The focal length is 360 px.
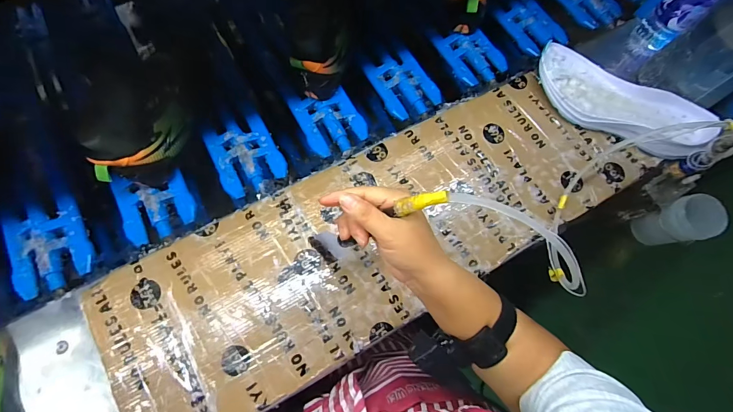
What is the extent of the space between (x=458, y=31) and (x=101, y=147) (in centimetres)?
56.4

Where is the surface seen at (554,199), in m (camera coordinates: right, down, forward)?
(0.273, -0.010, 0.512)

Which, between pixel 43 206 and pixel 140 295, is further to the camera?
pixel 43 206

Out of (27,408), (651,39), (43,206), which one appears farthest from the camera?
(651,39)

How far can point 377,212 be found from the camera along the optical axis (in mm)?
307

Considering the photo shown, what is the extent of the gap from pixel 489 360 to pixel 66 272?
54.0 cm

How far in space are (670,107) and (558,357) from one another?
0.464 m

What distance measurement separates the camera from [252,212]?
489 mm

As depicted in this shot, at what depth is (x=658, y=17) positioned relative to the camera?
55.2cm

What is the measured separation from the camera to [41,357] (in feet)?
1.444

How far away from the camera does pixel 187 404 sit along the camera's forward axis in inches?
16.62

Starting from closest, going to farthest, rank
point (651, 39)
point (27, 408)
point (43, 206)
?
point (27, 408) → point (43, 206) → point (651, 39)

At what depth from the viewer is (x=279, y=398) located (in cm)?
42.8

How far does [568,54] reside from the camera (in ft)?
1.854

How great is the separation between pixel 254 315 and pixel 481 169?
364 millimetres

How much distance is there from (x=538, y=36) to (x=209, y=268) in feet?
2.222

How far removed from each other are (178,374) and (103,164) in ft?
0.856

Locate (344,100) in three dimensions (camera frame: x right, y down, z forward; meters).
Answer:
(-0.035, -0.176, 0.597)

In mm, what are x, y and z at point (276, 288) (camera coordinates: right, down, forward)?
(-112, 102, 462)

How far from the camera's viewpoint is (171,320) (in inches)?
17.66

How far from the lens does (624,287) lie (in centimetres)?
96.7

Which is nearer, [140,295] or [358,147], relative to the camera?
[140,295]

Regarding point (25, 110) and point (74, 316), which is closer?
point (74, 316)
